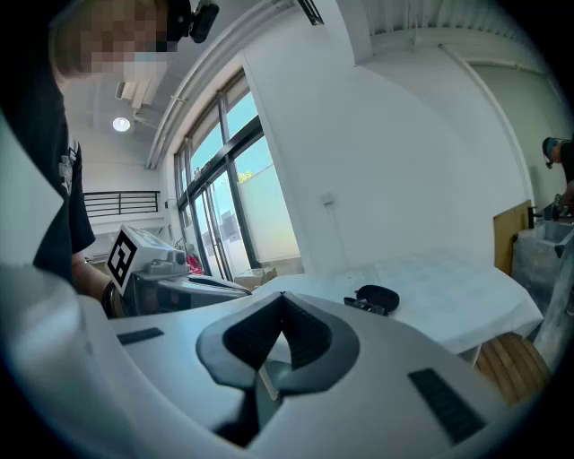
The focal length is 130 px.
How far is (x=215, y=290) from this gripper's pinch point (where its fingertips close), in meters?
0.074

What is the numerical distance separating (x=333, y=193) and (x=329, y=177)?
0.134m

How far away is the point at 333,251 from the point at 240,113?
2581 mm

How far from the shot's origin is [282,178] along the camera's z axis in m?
1.232

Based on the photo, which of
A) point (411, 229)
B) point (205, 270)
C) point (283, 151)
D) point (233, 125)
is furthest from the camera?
point (205, 270)

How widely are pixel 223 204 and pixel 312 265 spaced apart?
6.030 ft

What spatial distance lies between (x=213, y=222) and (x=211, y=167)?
1033mm

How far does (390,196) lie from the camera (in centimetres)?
79.6

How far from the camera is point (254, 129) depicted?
1599 mm

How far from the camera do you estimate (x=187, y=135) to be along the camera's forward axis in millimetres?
2835

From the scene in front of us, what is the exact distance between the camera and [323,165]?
102.0 cm

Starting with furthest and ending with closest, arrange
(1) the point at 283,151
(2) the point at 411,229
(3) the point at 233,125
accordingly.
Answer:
(3) the point at 233,125 > (1) the point at 283,151 > (2) the point at 411,229

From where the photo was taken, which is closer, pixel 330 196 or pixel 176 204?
pixel 330 196

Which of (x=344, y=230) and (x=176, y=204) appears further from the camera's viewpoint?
(x=176, y=204)

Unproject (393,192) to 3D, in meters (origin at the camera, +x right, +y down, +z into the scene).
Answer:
(0.743, -0.240, 0.782)

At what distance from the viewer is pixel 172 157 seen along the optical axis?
3179 mm

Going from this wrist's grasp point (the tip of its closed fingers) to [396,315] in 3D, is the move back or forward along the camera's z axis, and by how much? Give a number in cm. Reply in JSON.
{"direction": "forward", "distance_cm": 17.6}

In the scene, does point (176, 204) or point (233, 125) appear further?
point (176, 204)

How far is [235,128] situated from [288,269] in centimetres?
241.7

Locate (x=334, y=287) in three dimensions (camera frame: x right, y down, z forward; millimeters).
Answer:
(233, 290, 595)

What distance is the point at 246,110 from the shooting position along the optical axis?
5.895 feet

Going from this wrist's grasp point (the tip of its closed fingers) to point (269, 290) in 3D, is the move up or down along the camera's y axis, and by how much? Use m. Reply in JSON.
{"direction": "down", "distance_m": 0.342}

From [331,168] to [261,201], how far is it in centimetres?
104.0

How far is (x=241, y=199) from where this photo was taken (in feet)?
6.446

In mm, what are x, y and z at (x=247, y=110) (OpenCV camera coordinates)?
(-648, -1925, 1786)

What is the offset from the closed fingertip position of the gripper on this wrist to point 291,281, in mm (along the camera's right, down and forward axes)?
(44, 307, 751)

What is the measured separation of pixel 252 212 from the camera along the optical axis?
186.6 cm
